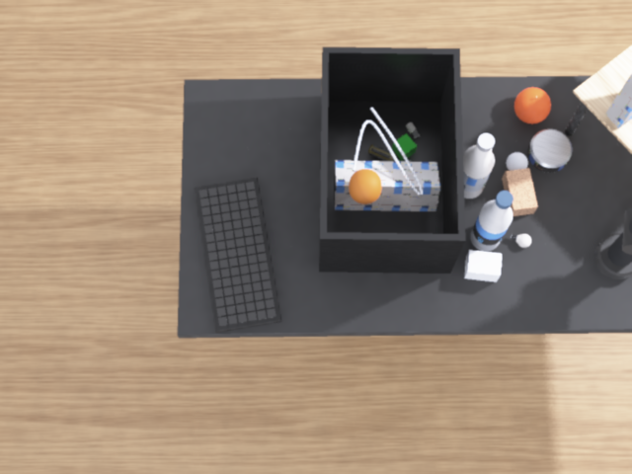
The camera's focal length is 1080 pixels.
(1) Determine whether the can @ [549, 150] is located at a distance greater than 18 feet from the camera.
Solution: no
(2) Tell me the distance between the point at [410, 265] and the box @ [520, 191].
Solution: 0.9 feet
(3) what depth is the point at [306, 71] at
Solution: 10.2 feet
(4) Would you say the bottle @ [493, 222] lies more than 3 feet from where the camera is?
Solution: yes
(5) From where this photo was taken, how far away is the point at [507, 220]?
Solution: 6.6 feet
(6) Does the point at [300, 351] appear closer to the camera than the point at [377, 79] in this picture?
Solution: no
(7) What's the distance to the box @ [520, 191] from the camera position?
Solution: 7.0 feet
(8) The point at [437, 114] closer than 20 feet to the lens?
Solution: yes
